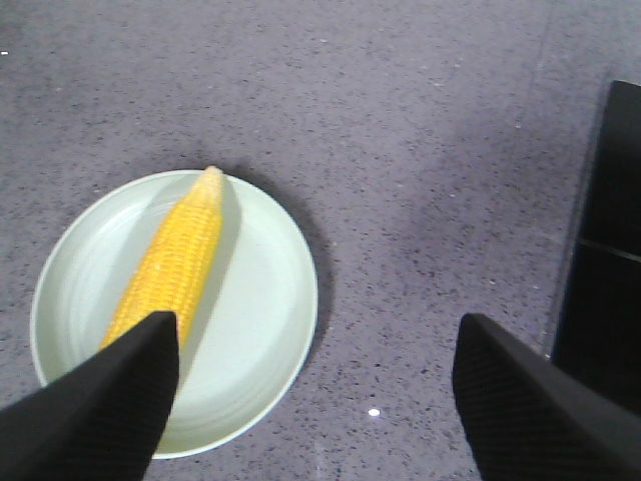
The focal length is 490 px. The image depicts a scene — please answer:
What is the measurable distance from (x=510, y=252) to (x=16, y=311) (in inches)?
14.40

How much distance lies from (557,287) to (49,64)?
0.465m

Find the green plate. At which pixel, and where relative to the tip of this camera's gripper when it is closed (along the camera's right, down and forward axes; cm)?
(270, 300), offset (-3.6, 2.4, 23.5)

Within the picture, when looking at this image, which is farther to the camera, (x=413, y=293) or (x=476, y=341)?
(x=413, y=293)

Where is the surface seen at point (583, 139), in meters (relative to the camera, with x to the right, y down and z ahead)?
(0.209, -0.069, 0.401)

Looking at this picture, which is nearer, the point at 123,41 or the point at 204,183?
the point at 204,183

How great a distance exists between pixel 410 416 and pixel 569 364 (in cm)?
11.6

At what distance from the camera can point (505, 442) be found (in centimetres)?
9.5

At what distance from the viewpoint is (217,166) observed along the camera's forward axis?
15.81 inches

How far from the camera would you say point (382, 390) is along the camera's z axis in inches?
13.12

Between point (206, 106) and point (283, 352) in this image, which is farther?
point (206, 106)

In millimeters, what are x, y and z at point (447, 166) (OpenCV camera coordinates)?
(99, -46, 393)

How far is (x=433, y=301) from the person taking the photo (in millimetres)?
354

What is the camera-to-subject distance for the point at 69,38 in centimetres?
46.0

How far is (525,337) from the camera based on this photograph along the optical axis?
13.61 inches

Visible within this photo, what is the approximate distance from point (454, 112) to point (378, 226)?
0.392 ft

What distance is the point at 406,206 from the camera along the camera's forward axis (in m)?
0.382

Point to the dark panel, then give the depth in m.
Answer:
[607, 271], 0.364 m

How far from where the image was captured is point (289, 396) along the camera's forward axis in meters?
0.336
